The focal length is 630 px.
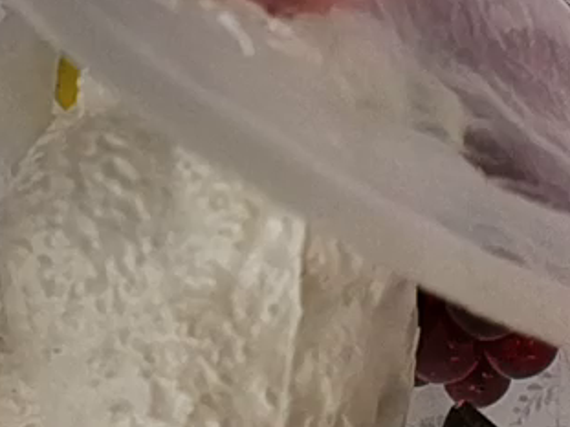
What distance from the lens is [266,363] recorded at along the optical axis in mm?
73

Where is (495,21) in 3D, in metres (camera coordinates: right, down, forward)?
(0.095, -0.082, 0.257)

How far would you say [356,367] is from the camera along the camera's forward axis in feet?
0.258

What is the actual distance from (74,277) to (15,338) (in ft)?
0.039

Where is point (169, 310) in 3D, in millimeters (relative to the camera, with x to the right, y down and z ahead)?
(-13, 11, 72)

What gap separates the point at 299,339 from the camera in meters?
0.074

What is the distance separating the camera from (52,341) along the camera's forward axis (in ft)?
0.235

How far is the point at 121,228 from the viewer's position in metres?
0.073

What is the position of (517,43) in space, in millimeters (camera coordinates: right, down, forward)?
(104, -72, 256)

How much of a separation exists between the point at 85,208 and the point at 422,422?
21.5 cm

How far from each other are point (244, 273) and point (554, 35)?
240 millimetres

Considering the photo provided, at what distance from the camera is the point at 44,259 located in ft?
0.235

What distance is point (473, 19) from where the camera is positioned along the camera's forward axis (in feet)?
0.839

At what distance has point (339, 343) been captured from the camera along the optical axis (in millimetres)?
77

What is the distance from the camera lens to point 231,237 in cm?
7.4
